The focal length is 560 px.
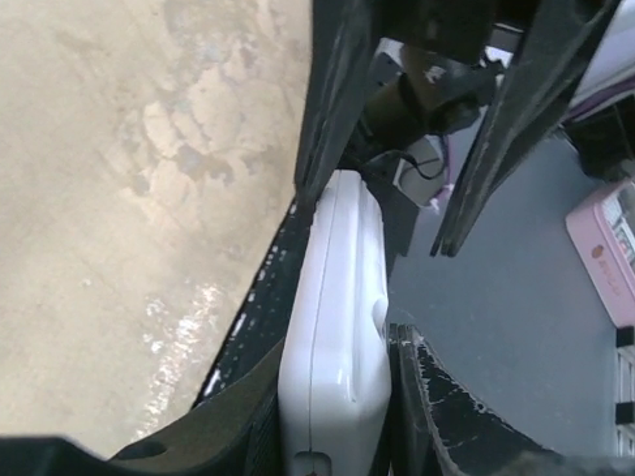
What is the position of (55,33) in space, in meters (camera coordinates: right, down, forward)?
(-0.177, -0.140, 0.406)

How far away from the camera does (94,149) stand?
1.296 ft

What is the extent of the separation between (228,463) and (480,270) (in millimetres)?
561

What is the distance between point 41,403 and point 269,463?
0.286 metres

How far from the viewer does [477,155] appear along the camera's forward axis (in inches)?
6.07

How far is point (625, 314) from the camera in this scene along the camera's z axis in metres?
0.721

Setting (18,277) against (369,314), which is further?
(18,277)

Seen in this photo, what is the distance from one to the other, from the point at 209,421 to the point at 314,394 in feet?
0.062

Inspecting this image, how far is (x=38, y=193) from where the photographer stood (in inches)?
14.36

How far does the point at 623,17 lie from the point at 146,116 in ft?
1.219

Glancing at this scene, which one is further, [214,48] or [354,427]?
[214,48]

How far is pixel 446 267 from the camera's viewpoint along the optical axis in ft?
1.849

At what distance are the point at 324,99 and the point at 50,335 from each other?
254mm

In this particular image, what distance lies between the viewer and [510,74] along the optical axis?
149 mm

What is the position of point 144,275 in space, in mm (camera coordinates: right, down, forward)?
(-113, 25, 386)

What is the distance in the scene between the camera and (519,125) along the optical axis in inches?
6.03

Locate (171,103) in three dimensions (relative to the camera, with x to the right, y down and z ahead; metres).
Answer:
(-0.109, -0.102, 0.443)

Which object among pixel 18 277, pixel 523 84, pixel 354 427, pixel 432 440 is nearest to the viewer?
pixel 432 440

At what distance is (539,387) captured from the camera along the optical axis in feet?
1.944

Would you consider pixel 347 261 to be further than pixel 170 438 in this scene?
Yes

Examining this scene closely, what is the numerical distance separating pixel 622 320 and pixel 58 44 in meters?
0.722

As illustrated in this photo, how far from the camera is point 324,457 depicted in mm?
99

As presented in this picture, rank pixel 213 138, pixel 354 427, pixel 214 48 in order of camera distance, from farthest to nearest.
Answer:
pixel 214 48, pixel 213 138, pixel 354 427
